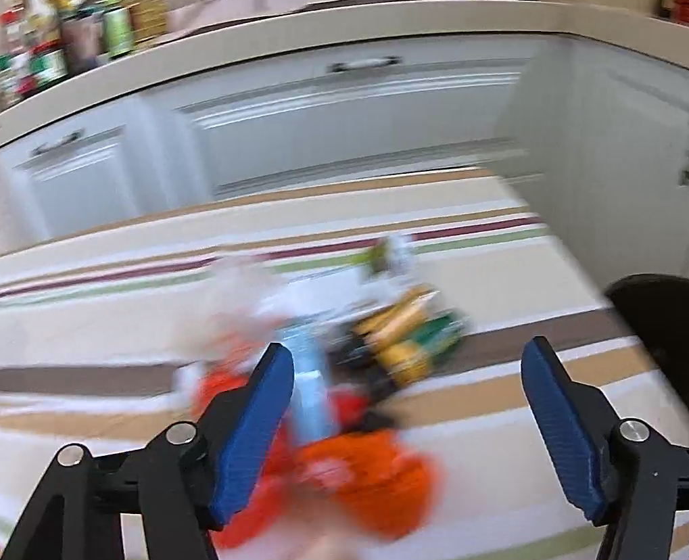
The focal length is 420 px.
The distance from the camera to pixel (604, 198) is 67.5 centimeters.
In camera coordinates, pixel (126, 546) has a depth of 16.8 centimeters.
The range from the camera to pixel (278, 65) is 61.9 centimeters.
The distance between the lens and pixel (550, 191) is 85.2 centimeters.
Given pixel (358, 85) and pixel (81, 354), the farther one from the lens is pixel (358, 85).
